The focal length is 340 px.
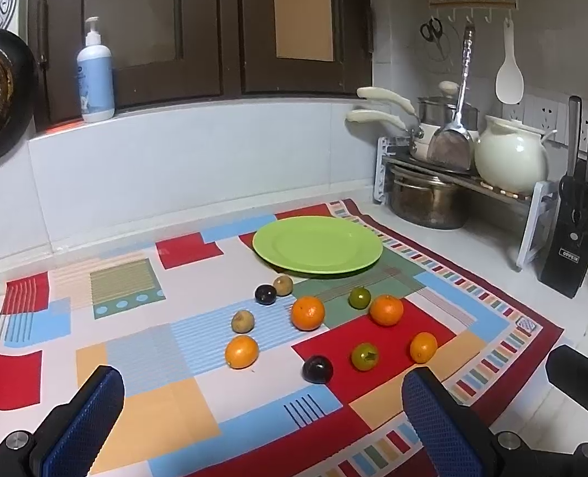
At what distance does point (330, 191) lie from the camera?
0.77 metres

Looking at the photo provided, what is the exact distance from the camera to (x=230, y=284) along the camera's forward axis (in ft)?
1.60

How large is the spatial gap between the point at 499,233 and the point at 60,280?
919 mm

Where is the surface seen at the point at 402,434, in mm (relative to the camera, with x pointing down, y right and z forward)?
(174, 102, 259)

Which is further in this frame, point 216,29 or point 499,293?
point 216,29

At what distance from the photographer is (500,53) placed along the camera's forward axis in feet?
1.82

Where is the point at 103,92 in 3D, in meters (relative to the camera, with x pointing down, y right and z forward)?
(-0.251, -0.305, 0.461)

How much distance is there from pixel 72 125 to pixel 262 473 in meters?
0.57

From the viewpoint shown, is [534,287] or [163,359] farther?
[534,287]

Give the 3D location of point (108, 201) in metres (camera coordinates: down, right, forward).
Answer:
(-0.071, -0.318, 0.524)

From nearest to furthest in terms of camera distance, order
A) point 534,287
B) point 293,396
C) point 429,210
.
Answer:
1. point 293,396
2. point 534,287
3. point 429,210

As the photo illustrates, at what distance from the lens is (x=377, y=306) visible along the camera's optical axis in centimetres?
40.0

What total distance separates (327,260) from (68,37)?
24.19 inches

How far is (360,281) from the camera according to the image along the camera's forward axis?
0.50 metres

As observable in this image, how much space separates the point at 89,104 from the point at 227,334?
16.95 inches

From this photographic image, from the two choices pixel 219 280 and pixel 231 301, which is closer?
pixel 231 301

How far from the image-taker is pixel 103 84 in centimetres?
45.6

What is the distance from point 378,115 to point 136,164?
1.625ft

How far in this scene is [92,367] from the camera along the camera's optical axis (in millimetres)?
316

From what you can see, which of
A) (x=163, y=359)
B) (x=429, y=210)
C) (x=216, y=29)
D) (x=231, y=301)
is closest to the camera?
(x=163, y=359)

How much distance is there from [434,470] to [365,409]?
0.09 meters

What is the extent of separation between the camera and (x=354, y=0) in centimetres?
69.4

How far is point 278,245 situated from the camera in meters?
0.59
